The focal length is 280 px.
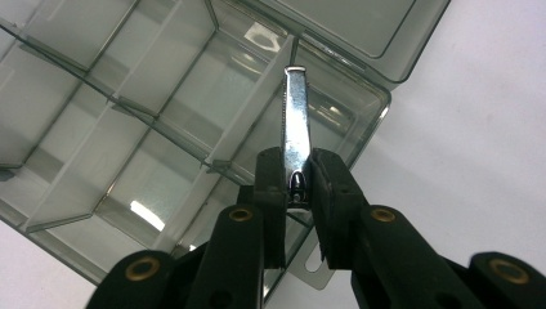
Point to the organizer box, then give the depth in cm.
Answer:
(160, 116), 15.4 cm

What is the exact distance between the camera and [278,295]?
0.488 ft

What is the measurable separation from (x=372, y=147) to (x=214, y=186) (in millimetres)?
88

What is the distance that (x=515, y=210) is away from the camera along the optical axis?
0.495 feet

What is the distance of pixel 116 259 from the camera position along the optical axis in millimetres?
151

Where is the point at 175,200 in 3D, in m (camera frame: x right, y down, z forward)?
(-0.053, 0.025, 0.152)

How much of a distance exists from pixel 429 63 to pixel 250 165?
4.54 inches

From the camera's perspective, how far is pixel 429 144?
15.3 centimetres

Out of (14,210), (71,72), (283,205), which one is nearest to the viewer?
(283,205)

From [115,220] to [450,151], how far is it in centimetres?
18.7

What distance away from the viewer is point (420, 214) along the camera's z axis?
5.94 inches

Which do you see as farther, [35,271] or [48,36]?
[35,271]

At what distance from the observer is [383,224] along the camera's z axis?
0.209 feet

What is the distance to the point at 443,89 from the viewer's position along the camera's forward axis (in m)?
0.155

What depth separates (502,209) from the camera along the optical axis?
0.151 meters

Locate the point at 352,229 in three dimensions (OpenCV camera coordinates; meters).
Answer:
(0.020, 0.019, 0.071)

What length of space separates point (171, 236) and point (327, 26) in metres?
0.138

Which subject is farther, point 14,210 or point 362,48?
point 362,48
